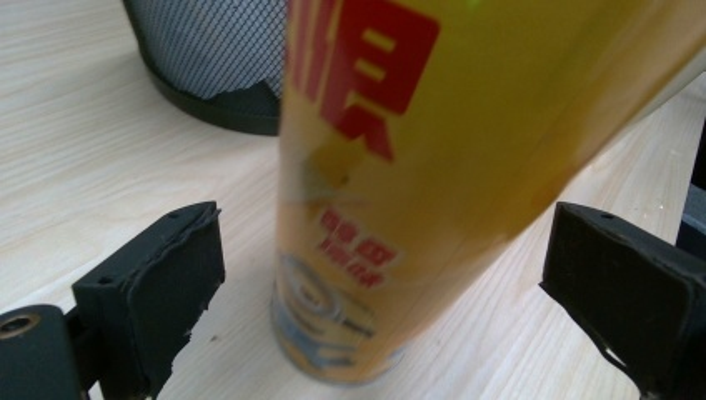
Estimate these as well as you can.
> Checking: how far is the spot at (187,352) from my camera right now? Answer in inches. Leave out the unit.
5.9
> quick check: the spot at (631,202) or the spot at (432,159) closer to cam?
spot at (432,159)
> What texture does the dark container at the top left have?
A fine metal-like mesh
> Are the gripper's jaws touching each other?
No, the jaws are wide apart.
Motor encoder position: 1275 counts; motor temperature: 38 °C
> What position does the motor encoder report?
1275 counts
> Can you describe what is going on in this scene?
A tall yellow cylindrical container with red printing stands on a light wood-grain surface, between the two black jaws of an open gripper. A dark mesh container sits behind it, at the top left.
